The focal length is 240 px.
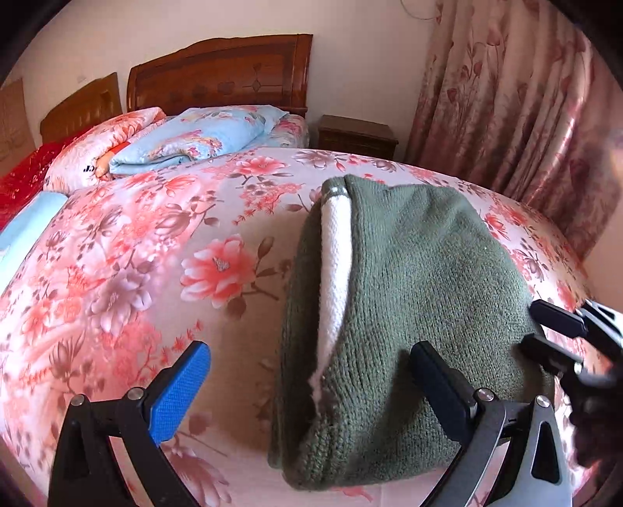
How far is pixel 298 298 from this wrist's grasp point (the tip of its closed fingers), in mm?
21

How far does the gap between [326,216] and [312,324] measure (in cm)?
7.4

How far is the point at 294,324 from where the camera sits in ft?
0.41

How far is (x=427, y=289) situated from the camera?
132 millimetres

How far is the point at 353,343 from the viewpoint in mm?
99

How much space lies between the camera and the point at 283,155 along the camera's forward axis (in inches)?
15.06

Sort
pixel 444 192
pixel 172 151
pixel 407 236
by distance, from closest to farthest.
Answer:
1. pixel 407 236
2. pixel 444 192
3. pixel 172 151

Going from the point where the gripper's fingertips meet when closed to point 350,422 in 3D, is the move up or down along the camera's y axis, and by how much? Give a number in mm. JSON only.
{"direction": "down", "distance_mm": 19}

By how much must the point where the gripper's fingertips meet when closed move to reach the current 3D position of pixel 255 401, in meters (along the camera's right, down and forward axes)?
(-0.036, 0.053, 0.012)

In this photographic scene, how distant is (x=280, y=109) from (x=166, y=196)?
4.470 ft

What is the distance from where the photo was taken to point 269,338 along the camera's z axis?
0.17m

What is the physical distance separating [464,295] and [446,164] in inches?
43.21

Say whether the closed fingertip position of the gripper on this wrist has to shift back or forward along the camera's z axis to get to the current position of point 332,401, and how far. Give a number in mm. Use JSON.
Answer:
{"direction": "back", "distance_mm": 53}

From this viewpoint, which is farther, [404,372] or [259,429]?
[259,429]

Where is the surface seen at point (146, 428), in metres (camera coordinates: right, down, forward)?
(-0.048, 0.046, 0.046)

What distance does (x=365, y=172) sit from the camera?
0.36 metres

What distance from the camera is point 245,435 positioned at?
0.13 m

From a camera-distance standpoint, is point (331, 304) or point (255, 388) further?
point (255, 388)

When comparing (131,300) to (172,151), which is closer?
(131,300)

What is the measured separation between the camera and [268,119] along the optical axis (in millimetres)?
1037

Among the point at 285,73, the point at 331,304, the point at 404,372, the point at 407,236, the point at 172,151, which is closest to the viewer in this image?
the point at 404,372

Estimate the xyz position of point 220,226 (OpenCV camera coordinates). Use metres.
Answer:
(-0.099, -0.051, 0.251)

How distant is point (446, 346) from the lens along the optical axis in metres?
0.11

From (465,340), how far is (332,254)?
92 mm

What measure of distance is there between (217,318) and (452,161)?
3.709 feet

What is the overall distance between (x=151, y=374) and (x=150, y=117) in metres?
1.33

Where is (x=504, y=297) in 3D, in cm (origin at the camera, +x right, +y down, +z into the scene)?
(13.5, 1.8, 12.5)
